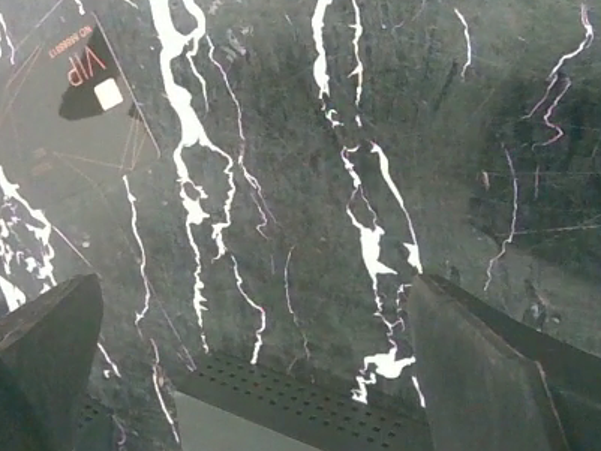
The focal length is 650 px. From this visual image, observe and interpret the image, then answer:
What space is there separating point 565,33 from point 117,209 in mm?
163

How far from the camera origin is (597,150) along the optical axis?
0.15 metres

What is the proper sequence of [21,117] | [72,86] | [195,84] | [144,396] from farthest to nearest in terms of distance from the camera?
[144,396]
[21,117]
[72,86]
[195,84]

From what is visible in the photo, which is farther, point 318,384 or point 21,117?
point 21,117

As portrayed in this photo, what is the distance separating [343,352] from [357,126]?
7.7 cm

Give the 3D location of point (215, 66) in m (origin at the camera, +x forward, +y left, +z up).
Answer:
(0.192, 0.026, 0.048)

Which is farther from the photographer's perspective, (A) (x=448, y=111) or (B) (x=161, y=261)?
(B) (x=161, y=261)

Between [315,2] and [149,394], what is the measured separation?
186 mm

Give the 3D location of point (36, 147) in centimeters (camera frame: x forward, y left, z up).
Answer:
(25.0, 10.4, 3.1)

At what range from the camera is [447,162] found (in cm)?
16.9

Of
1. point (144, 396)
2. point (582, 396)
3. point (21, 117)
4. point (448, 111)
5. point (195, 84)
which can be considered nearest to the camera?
point (582, 396)

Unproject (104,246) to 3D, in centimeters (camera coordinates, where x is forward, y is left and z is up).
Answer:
(25.3, 7.8, -0.8)

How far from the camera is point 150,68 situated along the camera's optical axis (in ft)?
0.67

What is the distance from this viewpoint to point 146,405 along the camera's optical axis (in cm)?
28.5

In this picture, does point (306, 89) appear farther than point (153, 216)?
No

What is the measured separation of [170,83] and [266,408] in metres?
0.11

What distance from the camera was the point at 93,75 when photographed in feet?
0.71

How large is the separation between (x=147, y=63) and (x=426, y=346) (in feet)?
0.42

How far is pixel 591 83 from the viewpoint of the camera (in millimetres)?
144

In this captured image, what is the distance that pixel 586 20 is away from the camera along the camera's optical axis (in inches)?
5.49

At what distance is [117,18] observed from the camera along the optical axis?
203 millimetres

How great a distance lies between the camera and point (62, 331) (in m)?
0.12

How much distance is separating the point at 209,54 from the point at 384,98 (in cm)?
5.7
